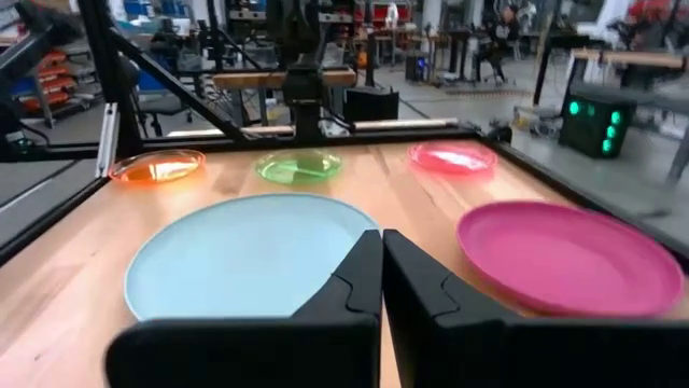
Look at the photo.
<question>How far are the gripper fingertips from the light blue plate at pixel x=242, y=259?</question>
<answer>287 millimetres</answer>
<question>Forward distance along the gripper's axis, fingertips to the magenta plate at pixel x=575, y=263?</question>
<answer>225 millimetres</answer>
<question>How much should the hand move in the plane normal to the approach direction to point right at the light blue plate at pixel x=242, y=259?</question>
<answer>left 117 millimetres, down 136 millimetres</answer>
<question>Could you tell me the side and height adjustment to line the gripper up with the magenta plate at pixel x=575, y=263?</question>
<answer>right 236 millimetres, down 143 millimetres</answer>
